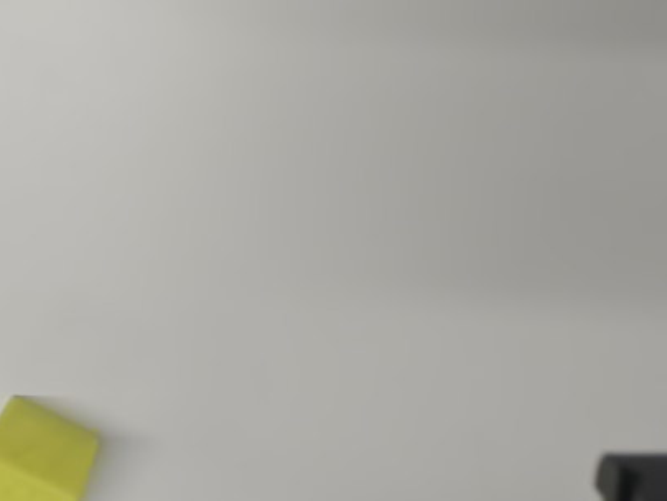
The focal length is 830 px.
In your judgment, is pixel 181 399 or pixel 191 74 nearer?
pixel 191 74

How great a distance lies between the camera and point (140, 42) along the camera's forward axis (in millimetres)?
388

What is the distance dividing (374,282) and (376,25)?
0.424 feet

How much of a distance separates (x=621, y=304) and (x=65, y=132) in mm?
297

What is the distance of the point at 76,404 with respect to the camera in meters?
0.449

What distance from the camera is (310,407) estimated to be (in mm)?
458

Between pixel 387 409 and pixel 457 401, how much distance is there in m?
0.038

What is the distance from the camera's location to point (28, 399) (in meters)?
0.447

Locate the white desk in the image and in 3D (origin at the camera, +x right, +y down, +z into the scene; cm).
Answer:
(359, 182), at (1.3, -3.4, 41.7)

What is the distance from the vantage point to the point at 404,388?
45.7cm

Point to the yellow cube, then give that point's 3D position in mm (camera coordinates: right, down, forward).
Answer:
(22, 486), at (-154, 117, 405)

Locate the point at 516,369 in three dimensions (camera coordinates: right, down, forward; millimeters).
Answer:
(98, 64, 457)

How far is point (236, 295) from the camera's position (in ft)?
1.423

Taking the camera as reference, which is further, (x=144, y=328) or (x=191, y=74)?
(x=144, y=328)

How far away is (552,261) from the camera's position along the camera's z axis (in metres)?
0.437

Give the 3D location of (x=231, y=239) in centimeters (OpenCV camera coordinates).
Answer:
(-5.2, -0.5, 42.3)

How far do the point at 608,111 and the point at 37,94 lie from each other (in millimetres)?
275

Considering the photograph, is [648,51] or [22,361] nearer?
[648,51]

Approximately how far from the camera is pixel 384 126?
0.408 meters
